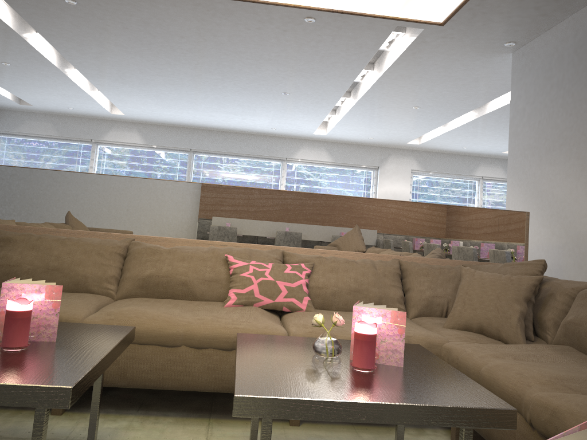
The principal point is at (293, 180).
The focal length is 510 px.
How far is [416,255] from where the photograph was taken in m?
2.97

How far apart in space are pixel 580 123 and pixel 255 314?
266 cm

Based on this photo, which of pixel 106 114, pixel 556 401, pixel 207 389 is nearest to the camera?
pixel 556 401

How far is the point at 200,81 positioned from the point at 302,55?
1739 millimetres

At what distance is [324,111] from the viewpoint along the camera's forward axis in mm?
7229

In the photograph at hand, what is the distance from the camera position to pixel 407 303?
262 cm

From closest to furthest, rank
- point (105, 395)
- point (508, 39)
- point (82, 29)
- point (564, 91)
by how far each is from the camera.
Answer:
point (105, 395) → point (564, 91) → point (508, 39) → point (82, 29)

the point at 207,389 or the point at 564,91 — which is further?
the point at 564,91

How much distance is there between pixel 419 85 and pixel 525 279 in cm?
372

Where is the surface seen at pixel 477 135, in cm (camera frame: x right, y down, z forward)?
(290, -70, 799)

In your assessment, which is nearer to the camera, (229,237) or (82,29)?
(229,237)

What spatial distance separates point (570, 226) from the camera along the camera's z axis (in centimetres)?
348

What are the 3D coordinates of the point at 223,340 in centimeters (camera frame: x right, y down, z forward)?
(-28, 63, 198)

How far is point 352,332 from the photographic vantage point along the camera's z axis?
5.00 feet

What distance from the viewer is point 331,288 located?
99.8 inches

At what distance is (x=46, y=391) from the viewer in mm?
1077

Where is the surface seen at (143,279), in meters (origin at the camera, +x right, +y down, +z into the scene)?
(-0.72, 0.48, 2.44)

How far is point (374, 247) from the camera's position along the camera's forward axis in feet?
9.67

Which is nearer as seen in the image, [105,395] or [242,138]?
[105,395]

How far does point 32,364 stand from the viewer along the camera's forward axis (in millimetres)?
1220

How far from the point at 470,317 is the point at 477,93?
13.5ft

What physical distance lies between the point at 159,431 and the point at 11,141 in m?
8.77

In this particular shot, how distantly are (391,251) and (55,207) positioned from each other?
1.91 metres
